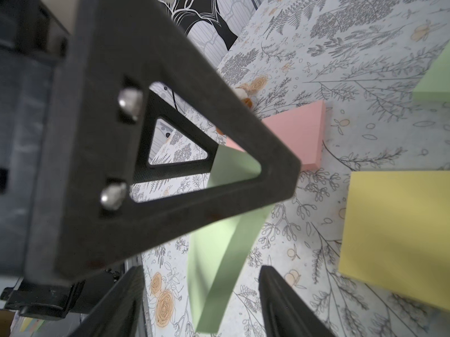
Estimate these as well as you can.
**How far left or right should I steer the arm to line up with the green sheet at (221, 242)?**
right 8 mm

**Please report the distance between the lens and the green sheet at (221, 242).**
81 mm

